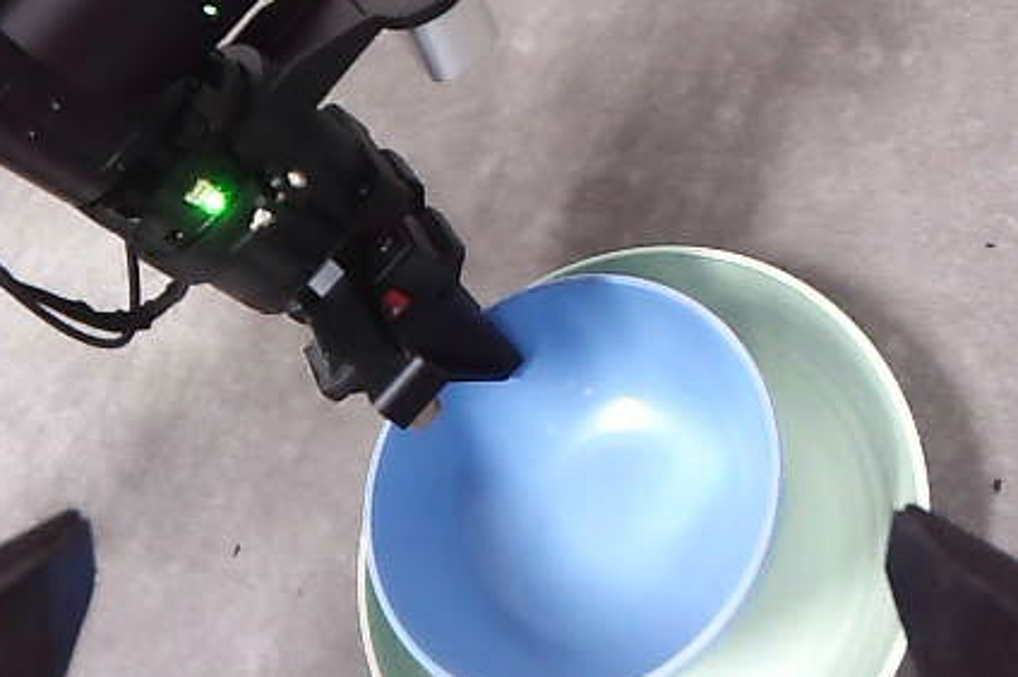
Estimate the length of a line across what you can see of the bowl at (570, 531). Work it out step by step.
True span ≈ 13.4 cm
Edge pixels: (433, 671), (728, 329)
Span in pixels = sqrt((728 - 433)^2 + (671 - 329)^2) = 452 px
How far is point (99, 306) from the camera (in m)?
0.599
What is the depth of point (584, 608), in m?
0.353
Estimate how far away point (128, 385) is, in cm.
55.3
